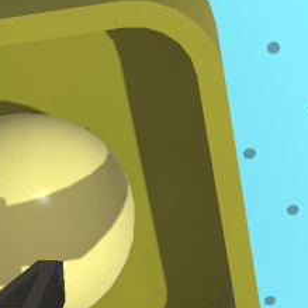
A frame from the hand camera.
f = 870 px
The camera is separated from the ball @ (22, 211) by 21cm.
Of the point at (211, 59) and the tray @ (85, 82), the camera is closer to the point at (211, 59).
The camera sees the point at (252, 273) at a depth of 25cm.
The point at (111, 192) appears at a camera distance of 23cm.
